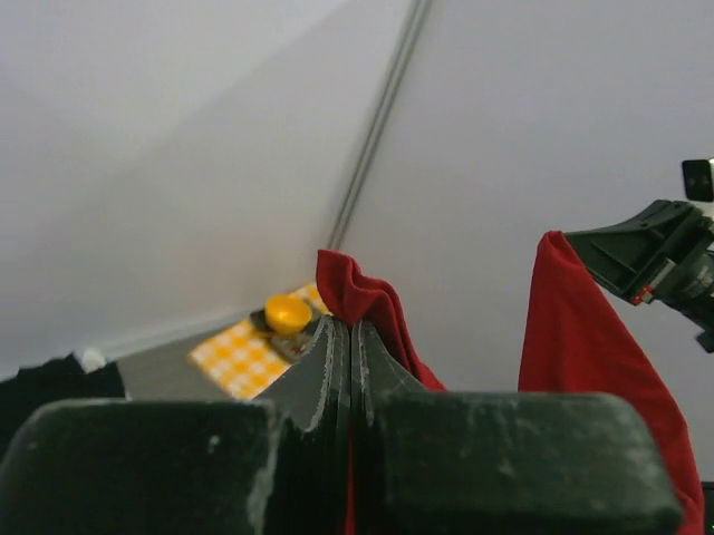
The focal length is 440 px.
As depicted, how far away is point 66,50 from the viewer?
543mm

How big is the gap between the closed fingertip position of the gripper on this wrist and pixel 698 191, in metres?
0.432

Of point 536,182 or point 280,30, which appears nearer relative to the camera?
point 280,30

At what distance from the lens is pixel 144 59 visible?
610 millimetres

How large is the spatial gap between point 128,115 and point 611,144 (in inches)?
30.51

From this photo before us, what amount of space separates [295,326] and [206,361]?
21.5cm

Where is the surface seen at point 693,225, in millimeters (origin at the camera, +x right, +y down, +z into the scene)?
(295, -39, 381)

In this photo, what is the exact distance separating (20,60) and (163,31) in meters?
0.178

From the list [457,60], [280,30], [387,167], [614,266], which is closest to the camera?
[614,266]

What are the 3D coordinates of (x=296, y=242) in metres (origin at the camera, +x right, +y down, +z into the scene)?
(-0.154, -0.069, 1.094)

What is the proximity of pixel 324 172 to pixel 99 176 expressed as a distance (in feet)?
1.581

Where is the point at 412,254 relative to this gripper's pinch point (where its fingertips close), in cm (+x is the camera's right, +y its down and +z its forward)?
(13.3, -5.5, 90.1)

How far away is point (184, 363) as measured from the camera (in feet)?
2.912

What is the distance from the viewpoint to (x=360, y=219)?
3.721 ft

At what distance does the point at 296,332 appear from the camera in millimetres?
1043

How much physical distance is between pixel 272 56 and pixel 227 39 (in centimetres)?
9.3

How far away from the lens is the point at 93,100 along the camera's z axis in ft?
1.950

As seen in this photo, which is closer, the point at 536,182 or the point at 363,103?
the point at 536,182

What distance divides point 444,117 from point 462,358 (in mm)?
536

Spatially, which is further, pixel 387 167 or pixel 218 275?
pixel 387 167

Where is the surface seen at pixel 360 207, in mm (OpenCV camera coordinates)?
(7, -159, 1128)

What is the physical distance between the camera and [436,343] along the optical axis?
104.8 cm

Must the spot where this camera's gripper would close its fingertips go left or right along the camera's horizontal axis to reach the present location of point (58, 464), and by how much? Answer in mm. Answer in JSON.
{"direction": "left", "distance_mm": 18}

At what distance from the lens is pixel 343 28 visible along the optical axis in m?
0.814

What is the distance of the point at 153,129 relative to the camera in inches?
26.63

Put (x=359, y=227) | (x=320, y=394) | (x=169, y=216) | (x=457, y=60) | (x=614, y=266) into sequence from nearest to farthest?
(x=320, y=394) < (x=614, y=266) < (x=169, y=216) < (x=457, y=60) < (x=359, y=227)

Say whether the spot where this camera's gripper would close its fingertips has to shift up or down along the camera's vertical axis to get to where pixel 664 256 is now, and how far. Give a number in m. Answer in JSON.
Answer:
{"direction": "up", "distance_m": 0.030}
